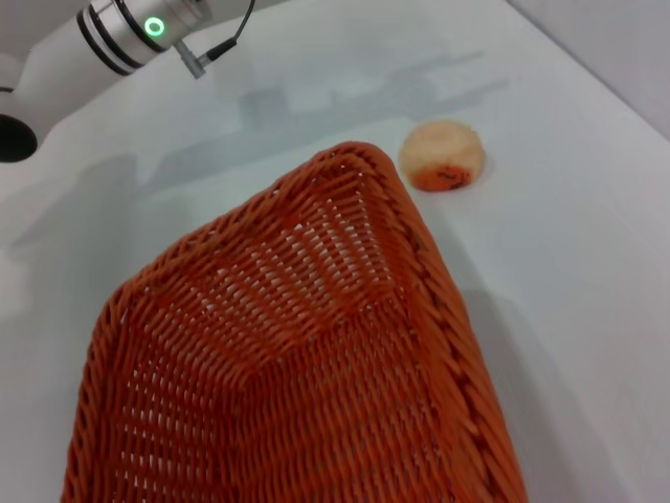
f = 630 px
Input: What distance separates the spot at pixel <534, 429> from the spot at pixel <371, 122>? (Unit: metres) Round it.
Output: 0.33
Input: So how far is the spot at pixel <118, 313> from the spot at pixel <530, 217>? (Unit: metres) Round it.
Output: 0.29
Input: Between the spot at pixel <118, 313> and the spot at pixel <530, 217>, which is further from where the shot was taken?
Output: spot at pixel <530, 217>
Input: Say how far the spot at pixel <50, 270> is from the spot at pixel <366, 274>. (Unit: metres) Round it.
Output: 0.31
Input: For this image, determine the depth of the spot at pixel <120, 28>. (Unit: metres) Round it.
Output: 0.46
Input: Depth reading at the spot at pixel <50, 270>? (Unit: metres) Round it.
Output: 0.56
